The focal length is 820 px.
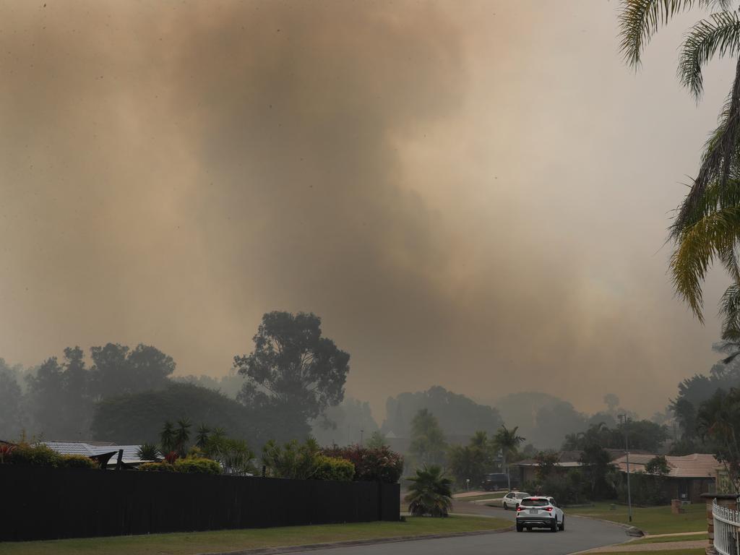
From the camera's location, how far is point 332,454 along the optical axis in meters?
51.0

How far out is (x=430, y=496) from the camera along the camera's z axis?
57.0m

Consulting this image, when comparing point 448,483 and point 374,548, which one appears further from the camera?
point 448,483

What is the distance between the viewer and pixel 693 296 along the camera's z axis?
15.9 meters

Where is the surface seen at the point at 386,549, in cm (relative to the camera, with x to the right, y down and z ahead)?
(56, 898, 2720)

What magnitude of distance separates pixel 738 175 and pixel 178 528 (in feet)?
71.8

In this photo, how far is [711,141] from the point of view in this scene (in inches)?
868

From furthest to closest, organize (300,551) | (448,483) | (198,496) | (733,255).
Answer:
1. (448,483)
2. (198,496)
3. (300,551)
4. (733,255)

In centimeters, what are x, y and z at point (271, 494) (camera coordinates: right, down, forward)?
(-433, 953, 3619)

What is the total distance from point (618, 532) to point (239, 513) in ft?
80.5

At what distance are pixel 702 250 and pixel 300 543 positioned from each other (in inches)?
686

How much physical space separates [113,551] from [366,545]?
10251 mm

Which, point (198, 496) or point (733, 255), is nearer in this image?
point (733, 255)

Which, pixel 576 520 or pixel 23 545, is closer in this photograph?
pixel 23 545

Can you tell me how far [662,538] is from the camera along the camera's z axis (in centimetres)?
3778

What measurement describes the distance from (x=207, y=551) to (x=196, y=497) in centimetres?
732

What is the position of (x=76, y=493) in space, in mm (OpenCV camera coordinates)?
(-8910, 6565, 25000)

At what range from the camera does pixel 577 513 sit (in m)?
78.3

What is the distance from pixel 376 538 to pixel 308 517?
6704 mm

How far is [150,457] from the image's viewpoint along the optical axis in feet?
145

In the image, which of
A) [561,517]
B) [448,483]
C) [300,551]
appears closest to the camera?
[300,551]

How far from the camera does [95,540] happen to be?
80.6 ft

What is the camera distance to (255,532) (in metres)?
32.2
